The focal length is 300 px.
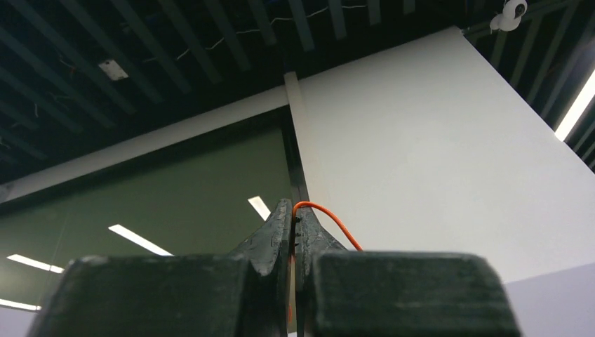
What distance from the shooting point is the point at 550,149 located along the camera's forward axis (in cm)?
69.4

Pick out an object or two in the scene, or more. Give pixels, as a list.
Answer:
- orange strand (336, 220)

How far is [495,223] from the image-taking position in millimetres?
645

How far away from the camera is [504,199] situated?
665 mm

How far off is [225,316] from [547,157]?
2.878ft

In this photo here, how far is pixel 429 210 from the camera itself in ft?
2.27

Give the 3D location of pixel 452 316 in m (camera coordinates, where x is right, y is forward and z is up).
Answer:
(0.016, 0.030, -0.015)

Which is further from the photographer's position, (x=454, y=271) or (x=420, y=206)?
(x=420, y=206)

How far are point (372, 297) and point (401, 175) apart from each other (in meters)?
0.76

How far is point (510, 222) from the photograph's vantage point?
2.086 feet

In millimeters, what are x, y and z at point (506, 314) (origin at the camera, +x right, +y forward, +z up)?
(21, 31, -15)

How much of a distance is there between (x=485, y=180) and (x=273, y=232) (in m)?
0.74

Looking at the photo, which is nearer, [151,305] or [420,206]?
[151,305]

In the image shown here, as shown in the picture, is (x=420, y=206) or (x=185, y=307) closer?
(x=185, y=307)

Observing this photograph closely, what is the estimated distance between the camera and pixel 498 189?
0.68 metres

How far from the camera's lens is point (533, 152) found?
27.53 inches

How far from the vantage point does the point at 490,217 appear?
2.139 ft
